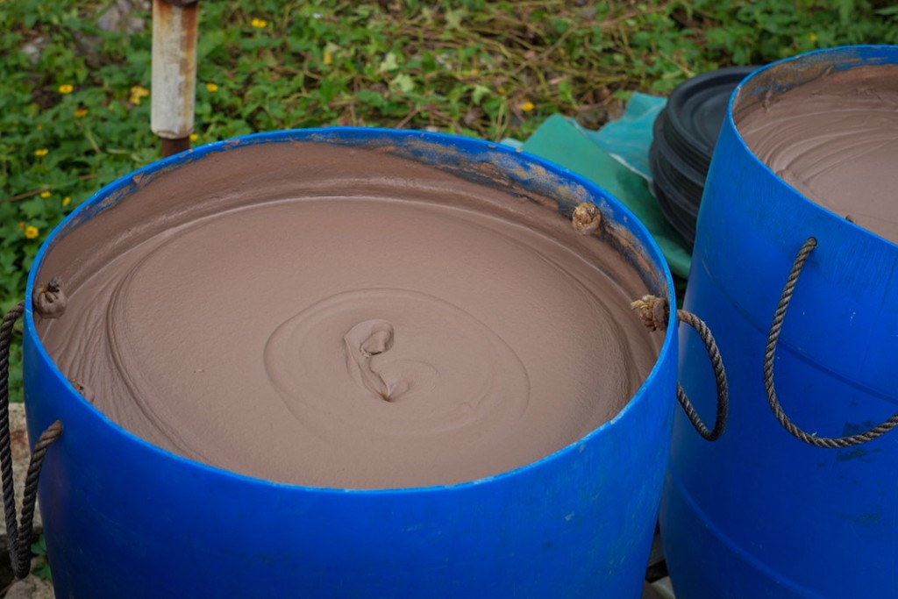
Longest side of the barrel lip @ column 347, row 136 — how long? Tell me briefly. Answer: Roughly 0.57 m at its longest.
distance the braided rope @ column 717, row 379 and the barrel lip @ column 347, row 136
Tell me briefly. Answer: 0.41 m
